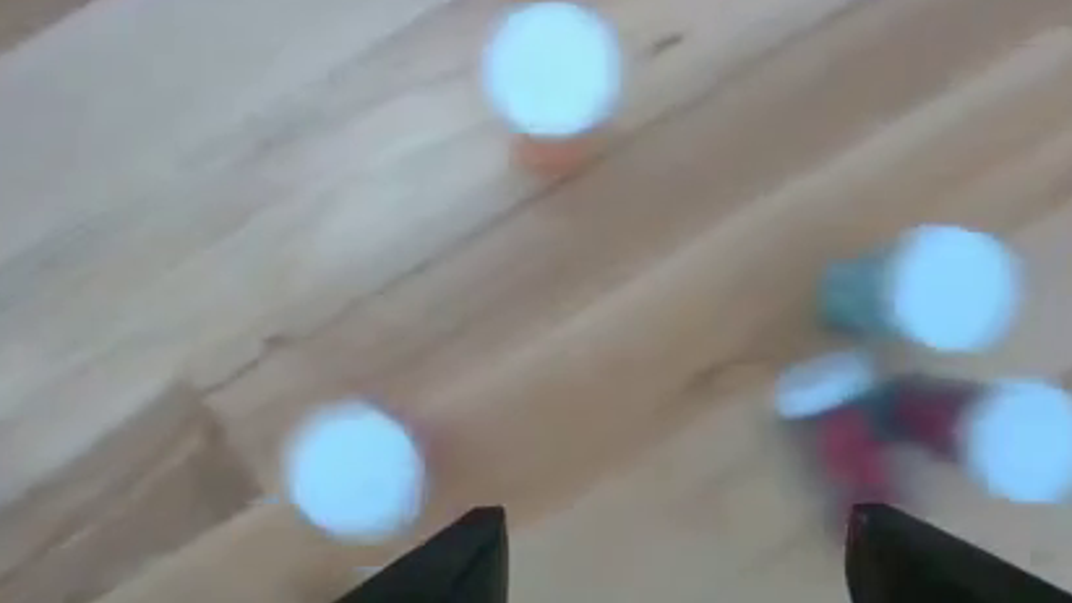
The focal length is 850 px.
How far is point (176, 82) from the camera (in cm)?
21.8
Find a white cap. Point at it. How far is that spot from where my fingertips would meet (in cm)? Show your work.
Where the fingertips would meet: pixel (678, 545), depth: about 11.0 cm
White cap: pixel (554, 48), depth: about 16.6 cm
Ahead = object depth - fingertip depth = 16.6 - 11.0 = 5.6 cm
Right of the fingertips: about -1.9 cm
Down from the fingertips: about -8.8 cm
Total distance = sqrt(ahead^2 + right^2 + down^2) = sqrt(5.6^2 + (-1.9)^2 + (-8.8)^2) = 10.6 cm
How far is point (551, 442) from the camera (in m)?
0.237
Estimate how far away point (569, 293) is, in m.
0.233
